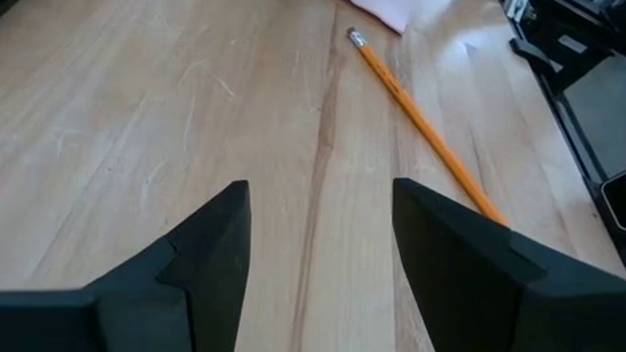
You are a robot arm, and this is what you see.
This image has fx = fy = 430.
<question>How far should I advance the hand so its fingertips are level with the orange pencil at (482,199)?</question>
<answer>around 13.0 centimeters</answer>
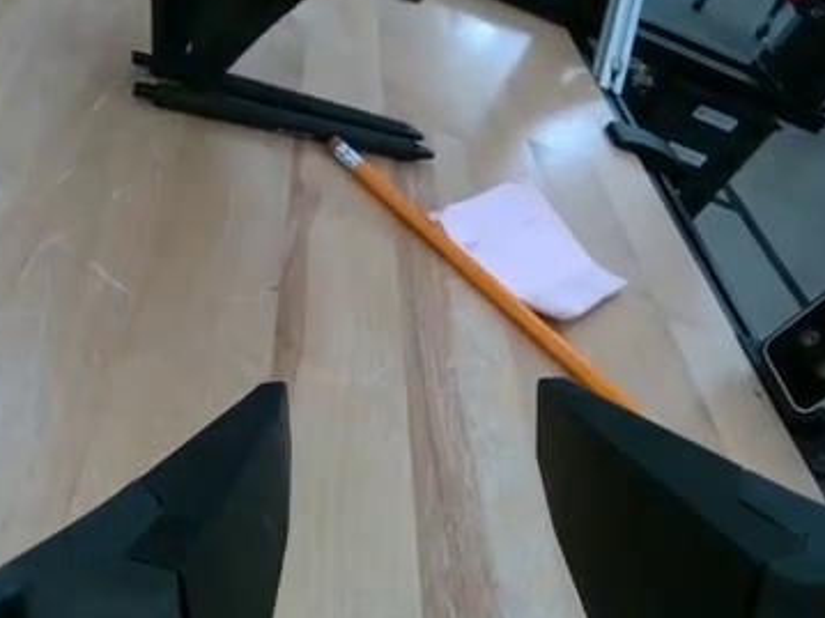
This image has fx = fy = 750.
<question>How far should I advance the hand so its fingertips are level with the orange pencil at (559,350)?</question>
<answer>around 16.5 centimeters</answer>
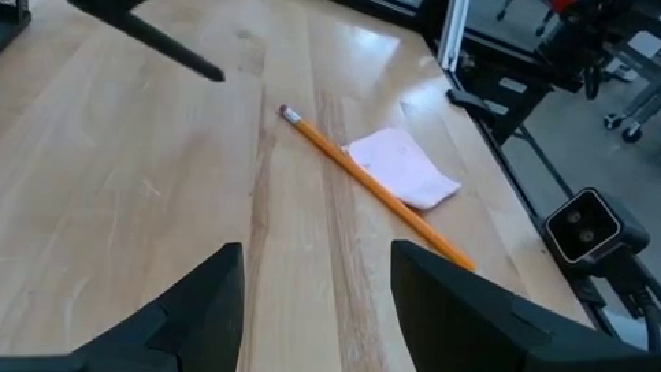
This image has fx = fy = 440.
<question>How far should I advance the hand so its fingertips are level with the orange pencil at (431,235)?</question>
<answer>around 15.8 centimeters</answer>
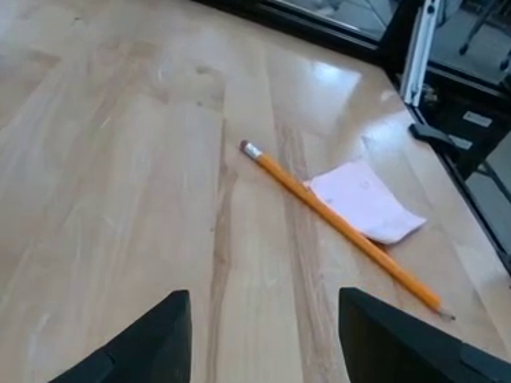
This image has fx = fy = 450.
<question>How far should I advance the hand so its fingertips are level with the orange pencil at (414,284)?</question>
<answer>around 15.0 centimeters</answer>
